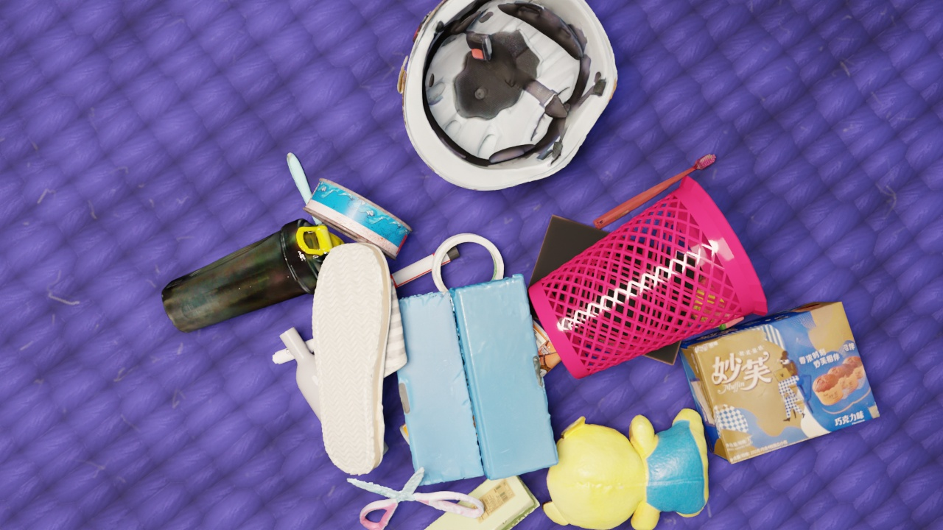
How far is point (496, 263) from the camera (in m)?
0.875
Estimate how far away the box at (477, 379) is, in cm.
79.8
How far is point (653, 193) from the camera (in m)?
0.908
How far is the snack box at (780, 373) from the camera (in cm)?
88.0
